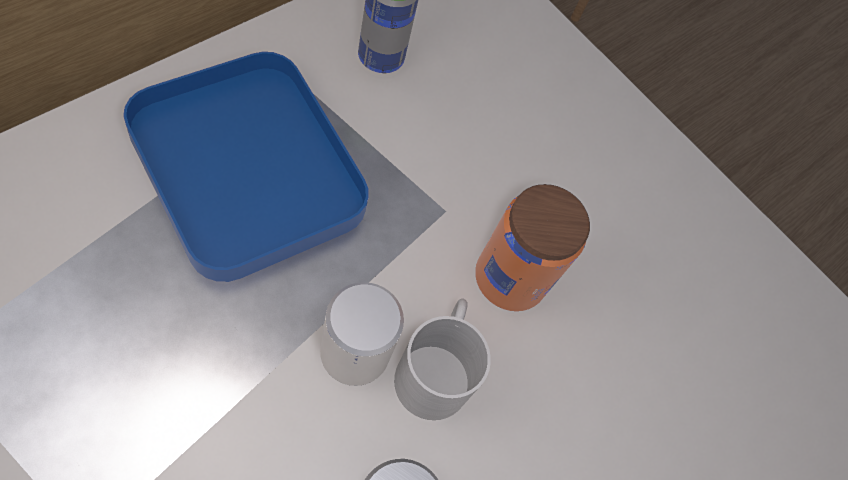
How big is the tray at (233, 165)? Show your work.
Physical span: about 21.4 cm
Opposite edges: (161, 201), (328, 119)
Span in pixels = sqrt((328 - 161)^2 + (201 - 119)^2) = 186 px
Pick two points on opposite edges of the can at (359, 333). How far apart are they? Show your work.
Physical span: about 6.8 cm
Opposite edges: (325, 322), (395, 345)
Span in pixels = sqrt((395 - 325)^2 + (345 - 322)^2) = 74 px
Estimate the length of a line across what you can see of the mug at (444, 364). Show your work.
Physical span: about 10.9 cm
Opposite edges: (397, 395), (484, 338)
Span in pixels = sqrt((484 - 397)^2 + (395 - 338)^2) = 104 px
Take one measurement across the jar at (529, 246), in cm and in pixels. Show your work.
Physical span: about 8.3 cm
Opposite edges: (500, 221), (562, 274)
Span in pixels = sqrt((562 - 500)^2 + (274 - 221)^2) = 82 px
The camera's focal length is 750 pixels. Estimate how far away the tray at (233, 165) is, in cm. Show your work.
Distance from the camera = focal length * physical span / span in pixels = 750 * 21.4 / 186 = 86.3 cm
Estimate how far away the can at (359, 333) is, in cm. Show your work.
Distance from the camera = focal length * physical span / span in pixels = 750 * 6.8 / 74 = 68.9 cm
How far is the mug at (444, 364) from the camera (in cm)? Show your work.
Distance from the camera = focal length * physical span / span in pixels = 750 * 10.9 / 104 = 78.6 cm
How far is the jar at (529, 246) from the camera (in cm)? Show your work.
Distance from the camera = focal length * physical span / span in pixels = 750 * 8.3 / 82 = 75.9 cm
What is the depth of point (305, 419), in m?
0.761
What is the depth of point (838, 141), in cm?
232.3
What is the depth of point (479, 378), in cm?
74.3
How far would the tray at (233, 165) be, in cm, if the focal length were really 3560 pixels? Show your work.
Distance from the camera = focal length * physical span / span in pixels = 3560 * 21.4 / 186 = 409.6 cm
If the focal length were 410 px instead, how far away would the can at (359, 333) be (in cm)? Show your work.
Distance from the camera = focal length * physical span / span in pixels = 410 * 6.8 / 74 = 37.7 cm
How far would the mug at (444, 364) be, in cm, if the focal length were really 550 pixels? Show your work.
Distance from the camera = focal length * physical span / span in pixels = 550 * 10.9 / 104 = 57.6 cm
